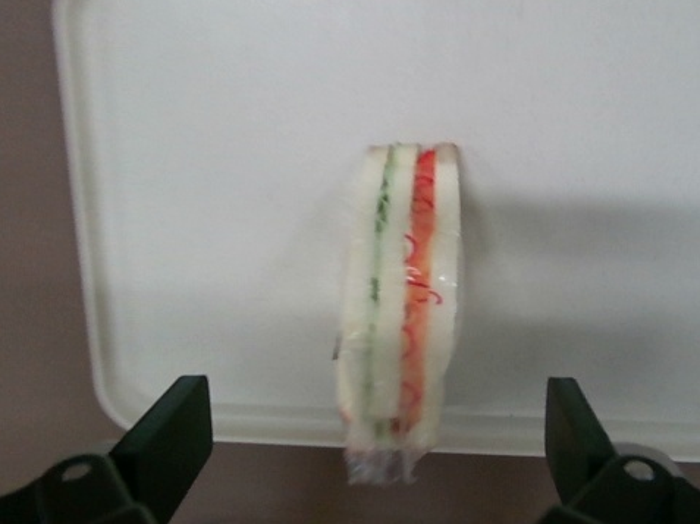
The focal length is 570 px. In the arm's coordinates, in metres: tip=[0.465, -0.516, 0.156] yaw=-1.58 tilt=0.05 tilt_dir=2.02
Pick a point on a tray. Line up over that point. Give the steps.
Tray: at (624, 103)
Going straight down, the gripper lands at: (402, 295)
Gap right in the image ≈ 0.108 m
Gap up in the image ≈ 0.077 m
Image right, in the arm's axes = (cos(yaw), sin(yaw)) = (cos(-1.58), sin(-1.58)) = (-0.009, -1.000)
Image up, in the arm's axes = (-sin(yaw), cos(yaw)) = (1.000, -0.009)
Move = gap right * image right + gap up * image up = 0.108 * (-0.009, -1.000) + 0.077 * (1.000, -0.009) = (0.076, -0.109) m
Target = tip + move = (0.465, -0.516) + (0.076, -0.109) = (0.541, -0.625) m
Length of the move = sqrt(0.076^2 + (-0.109)^2) = 0.133 m
Already lined up (within 0.02 m)? 0.133 >= 0.02, so no
